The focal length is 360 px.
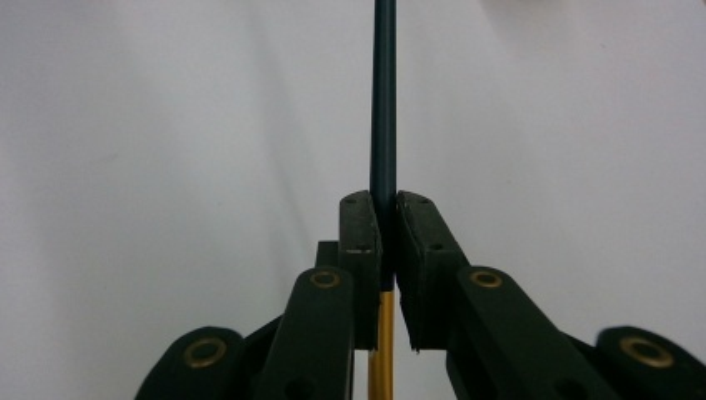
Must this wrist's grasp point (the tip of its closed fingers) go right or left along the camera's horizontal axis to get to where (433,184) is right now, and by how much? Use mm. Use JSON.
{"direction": "right", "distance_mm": 36}

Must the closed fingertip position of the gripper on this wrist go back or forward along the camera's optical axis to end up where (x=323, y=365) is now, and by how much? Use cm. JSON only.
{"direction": "back", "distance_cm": 6.3}

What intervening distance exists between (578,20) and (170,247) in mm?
293

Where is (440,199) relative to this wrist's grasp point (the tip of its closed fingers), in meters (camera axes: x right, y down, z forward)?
(0.039, -0.007, 0.085)

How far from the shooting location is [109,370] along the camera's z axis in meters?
0.148

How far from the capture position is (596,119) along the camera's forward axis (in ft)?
0.768

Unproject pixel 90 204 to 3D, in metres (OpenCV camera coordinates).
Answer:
(-0.116, 0.002, 0.160)

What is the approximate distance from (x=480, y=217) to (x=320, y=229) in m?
0.089

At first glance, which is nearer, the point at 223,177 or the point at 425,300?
the point at 425,300

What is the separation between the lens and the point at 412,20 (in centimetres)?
21.8

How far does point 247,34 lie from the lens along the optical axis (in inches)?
7.61

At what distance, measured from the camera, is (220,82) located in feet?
0.605

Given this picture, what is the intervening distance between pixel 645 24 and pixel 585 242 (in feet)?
0.587

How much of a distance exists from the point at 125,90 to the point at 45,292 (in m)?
0.096

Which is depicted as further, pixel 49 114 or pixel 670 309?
pixel 670 309

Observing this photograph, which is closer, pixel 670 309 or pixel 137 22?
pixel 137 22

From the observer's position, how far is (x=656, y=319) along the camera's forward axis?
0.212m

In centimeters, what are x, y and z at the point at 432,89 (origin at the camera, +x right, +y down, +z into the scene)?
(4.7, -6.5, 21.1)

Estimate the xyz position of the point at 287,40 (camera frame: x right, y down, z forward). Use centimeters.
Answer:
(-3.6, -8.7, 19.8)

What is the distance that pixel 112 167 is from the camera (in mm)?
165

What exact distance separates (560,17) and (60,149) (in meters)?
0.304

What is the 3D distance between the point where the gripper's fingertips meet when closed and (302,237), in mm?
74

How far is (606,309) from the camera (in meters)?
0.206

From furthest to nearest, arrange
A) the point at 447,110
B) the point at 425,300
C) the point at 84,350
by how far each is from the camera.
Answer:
the point at 447,110
the point at 84,350
the point at 425,300

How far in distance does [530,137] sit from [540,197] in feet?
0.123

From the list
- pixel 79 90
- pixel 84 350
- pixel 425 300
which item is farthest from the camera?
pixel 79 90

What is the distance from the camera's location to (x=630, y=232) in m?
0.221
